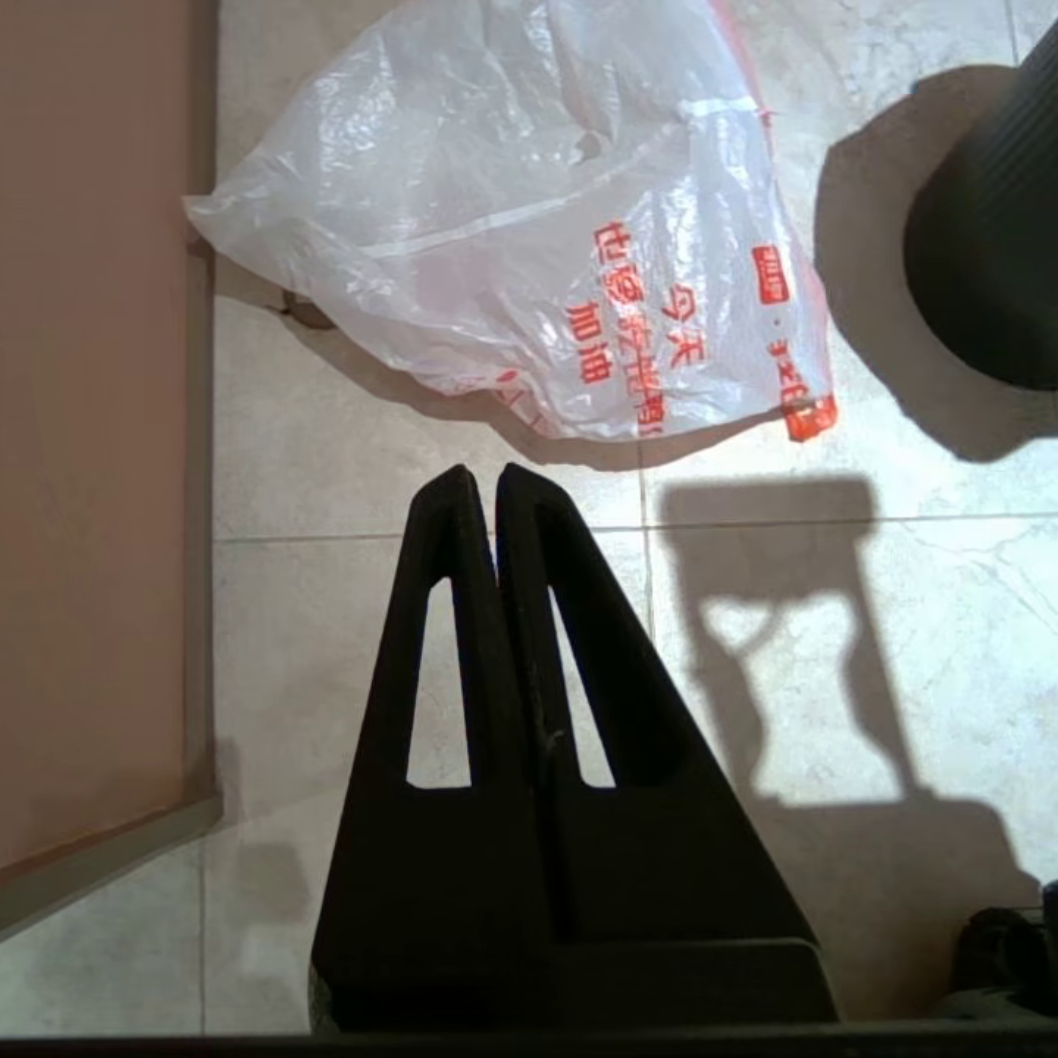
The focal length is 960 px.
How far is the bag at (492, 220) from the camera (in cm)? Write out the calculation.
Real span: about 37.7 cm
Edges: (193, 220), (786, 220)
Span in the image = 786 - 193 = 593 px
Distance = focal length * real span / span in the image = 960 * 37.7 / 593 = 61.0 cm
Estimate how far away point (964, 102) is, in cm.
72.2
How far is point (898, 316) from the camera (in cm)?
69.1
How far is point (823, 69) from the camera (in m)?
0.73
